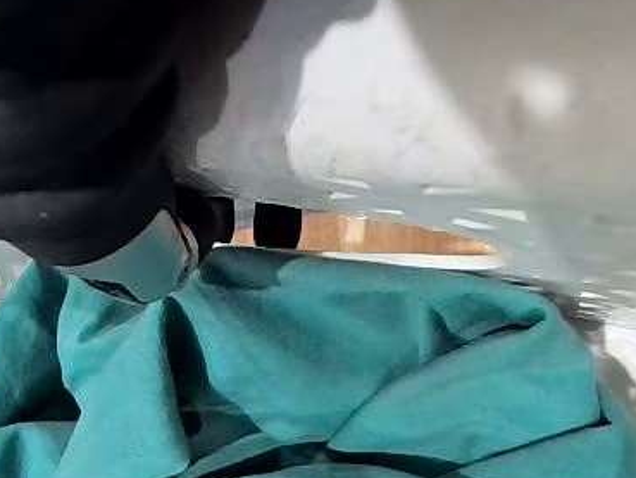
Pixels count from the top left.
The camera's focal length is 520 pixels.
How far away does the surface at (355, 377) sit from the point where this was shot? Tell me briefly. Roughly 13.8 cm from the viewpoint.
Estimate how far from the lens the surface at (593, 458) is. Tell me briefly. Roughly 12.0 cm from the viewpoint.
farther from camera: the surface at (188, 247) or the surface at (321, 285)? Tell me briefly. The surface at (321, 285) lies farther out.
6 cm — is the surface at (247, 347) closer than that to the camera? Write 1 for yes and 0 for no. 0
What is the distance between the surface at (321, 285) and the surface at (533, 447), measured point to point? Tell me briefly. 6.0 cm or so.
Let me know the depth of the surface at (533, 447). Tell me briefly. 12.6 cm.
What's the depth of the surface at (409, 418) in this frame? Tell me briefly. Close to 13.6 cm.
